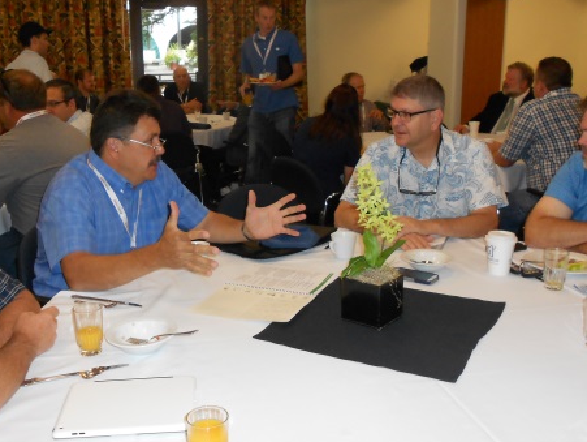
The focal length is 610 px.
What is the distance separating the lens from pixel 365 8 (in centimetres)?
960

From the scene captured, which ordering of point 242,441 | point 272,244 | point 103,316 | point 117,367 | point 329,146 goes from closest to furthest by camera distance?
point 242,441 → point 117,367 → point 103,316 → point 272,244 → point 329,146

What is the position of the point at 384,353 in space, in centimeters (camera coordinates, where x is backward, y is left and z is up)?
(-141, -21, -30)

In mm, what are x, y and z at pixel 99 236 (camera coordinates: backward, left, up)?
(-2092, 678, -54)

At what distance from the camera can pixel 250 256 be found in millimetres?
2092

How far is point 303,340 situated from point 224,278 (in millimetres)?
506

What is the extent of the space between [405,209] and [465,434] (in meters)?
1.63

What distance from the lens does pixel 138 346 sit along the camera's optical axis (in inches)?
54.0

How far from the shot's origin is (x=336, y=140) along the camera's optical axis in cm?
440

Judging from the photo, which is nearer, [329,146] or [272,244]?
[272,244]

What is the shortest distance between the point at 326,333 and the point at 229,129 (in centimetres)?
548

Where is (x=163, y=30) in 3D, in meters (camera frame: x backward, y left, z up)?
(-9.00, 1.97, 2.87)

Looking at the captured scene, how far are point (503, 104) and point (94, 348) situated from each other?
5.94 m

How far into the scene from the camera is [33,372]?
1.34m

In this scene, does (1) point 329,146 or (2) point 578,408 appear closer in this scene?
(2) point 578,408

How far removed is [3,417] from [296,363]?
24.0 inches

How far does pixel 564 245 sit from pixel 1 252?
7.51 ft

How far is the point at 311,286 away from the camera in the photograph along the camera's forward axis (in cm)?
182

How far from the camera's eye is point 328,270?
1.98 meters

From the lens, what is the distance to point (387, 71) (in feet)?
32.6

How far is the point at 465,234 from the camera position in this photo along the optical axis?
7.65ft

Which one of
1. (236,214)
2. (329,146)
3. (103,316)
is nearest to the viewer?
(103,316)

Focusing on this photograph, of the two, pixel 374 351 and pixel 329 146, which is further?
pixel 329 146
